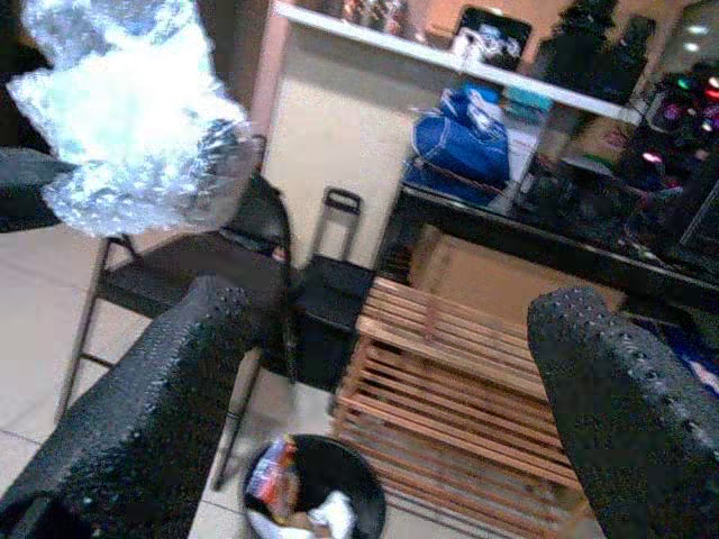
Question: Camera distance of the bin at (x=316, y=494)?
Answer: approximately 84.9 cm

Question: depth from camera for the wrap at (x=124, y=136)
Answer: approximately 16.3 cm

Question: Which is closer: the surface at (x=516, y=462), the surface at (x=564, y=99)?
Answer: the surface at (x=516, y=462)

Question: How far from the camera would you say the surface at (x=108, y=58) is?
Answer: approximately 17.1 cm

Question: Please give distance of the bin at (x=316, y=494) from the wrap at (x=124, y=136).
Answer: approximately 83.4 cm

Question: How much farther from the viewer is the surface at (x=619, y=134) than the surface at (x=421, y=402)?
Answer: approximately 28.2 cm

